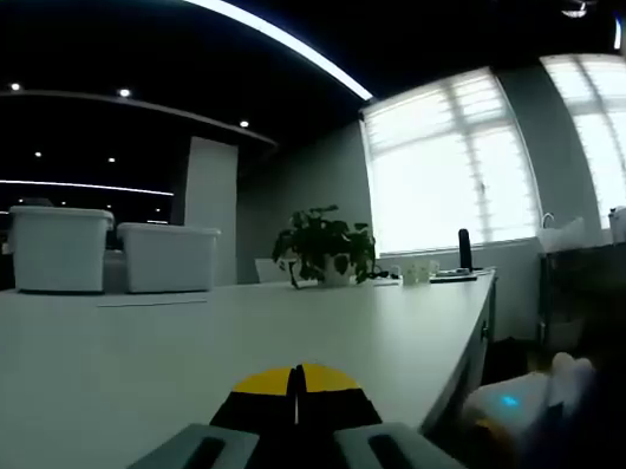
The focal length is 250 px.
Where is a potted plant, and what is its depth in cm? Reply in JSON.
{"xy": [327, 249], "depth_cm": 94.2}
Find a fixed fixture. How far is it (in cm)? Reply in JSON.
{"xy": [136, 190], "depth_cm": 428.8}
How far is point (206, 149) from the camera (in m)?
3.132
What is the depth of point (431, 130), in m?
2.058
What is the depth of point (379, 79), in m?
2.418
